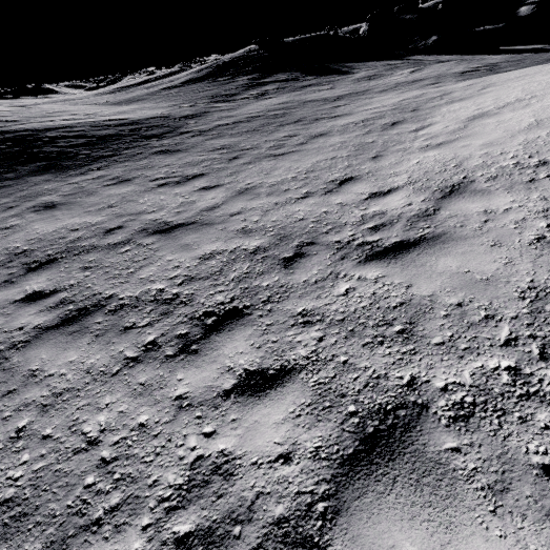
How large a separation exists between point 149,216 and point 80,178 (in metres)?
4.68

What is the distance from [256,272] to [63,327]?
8.49 feet

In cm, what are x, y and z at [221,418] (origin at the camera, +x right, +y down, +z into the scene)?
(-45, 121, 300)

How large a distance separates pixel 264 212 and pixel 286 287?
7.67 ft

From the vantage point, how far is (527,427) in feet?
7.51

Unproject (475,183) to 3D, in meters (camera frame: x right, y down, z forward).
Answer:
(3.14, -1.44, 5.08)

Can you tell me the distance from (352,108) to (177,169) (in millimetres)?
7234

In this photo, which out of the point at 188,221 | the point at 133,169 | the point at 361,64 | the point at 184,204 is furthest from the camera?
the point at 361,64

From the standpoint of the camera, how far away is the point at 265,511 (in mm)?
2320

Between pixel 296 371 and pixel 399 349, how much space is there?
0.96m

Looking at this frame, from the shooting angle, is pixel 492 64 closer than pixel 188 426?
No

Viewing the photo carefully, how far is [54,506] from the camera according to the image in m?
2.68

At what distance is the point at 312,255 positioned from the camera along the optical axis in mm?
4751

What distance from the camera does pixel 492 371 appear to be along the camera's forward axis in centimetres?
267

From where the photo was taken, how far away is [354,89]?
1575 cm

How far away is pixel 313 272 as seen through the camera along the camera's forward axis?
441 cm

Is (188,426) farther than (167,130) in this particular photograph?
No

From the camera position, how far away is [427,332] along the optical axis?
3.14 m

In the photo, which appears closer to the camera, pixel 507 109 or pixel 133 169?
pixel 507 109

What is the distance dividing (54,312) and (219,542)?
3.93 m

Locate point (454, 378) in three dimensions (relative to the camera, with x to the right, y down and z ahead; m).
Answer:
(1.44, 0.82, 2.72)

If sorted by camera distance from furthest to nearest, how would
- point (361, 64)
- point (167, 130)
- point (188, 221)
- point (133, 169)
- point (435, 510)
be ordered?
1. point (361, 64)
2. point (167, 130)
3. point (133, 169)
4. point (188, 221)
5. point (435, 510)

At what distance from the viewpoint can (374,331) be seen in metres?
3.33
